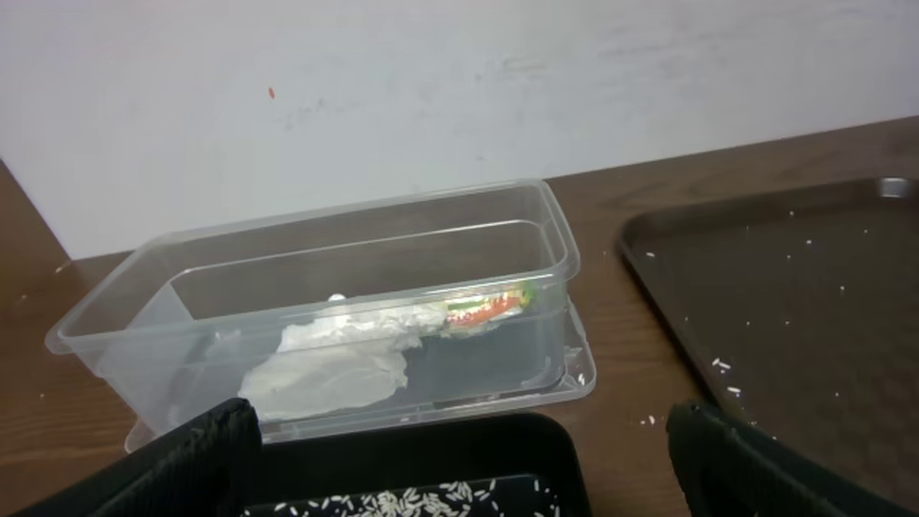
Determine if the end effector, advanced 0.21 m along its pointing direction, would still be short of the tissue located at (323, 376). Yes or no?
No.
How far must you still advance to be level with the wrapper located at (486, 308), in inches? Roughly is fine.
~6 in.
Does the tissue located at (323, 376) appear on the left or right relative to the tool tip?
Left.
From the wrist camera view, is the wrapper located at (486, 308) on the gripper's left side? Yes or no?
No.
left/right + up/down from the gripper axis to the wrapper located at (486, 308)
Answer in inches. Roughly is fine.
Right by 1 in, then down by 3 in.
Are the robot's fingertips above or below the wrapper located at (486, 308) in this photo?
Below.
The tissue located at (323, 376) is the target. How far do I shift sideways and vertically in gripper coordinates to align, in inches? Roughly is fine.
Left by 4 in, then down by 5 in.
